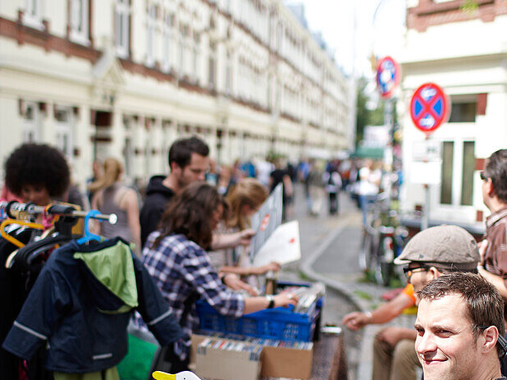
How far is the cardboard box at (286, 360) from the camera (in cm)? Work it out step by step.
Opposite edges: (261, 359), (312, 359)
Physical size ~ 28.8 cm
Apparent size = 312 - 261 = 51 px
Focal length ~ 640 px
Depth = focal length * physical size / apparent size = 640 * 28.8 / 51 = 361.4 cm
